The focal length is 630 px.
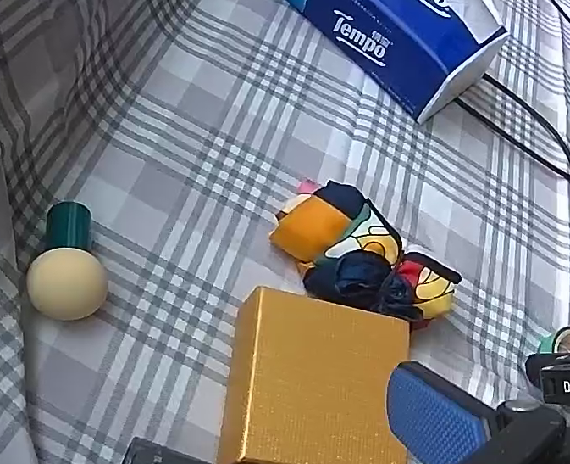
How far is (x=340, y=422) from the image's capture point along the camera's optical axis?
0.279 m

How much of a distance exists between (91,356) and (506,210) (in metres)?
0.303

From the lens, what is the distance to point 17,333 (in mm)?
258

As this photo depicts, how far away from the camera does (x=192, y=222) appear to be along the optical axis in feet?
1.121

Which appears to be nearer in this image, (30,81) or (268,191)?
(30,81)

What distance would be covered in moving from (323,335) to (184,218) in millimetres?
102

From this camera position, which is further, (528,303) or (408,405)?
(528,303)

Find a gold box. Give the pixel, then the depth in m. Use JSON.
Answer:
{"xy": [313, 388], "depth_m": 0.282}

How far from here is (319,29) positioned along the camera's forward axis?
458 mm

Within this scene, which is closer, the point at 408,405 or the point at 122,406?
the point at 408,405

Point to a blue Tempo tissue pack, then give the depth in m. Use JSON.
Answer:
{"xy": [389, 11], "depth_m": 0.410}

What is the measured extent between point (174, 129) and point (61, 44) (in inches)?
3.84

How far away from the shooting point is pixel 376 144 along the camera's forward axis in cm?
41.7

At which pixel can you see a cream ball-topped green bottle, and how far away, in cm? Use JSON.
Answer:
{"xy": [68, 265], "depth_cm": 26.9}

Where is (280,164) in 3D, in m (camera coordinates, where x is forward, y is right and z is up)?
(0.383, -0.002, 0.040)

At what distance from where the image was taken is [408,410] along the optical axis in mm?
128

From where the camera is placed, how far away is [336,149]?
1.329ft

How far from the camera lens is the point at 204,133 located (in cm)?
37.5

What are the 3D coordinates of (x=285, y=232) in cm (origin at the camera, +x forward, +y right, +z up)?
(33.1, 0.0, 0.0)

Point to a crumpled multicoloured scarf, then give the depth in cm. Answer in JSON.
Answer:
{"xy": [368, 261], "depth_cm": 32.1}

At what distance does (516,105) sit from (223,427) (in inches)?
14.63
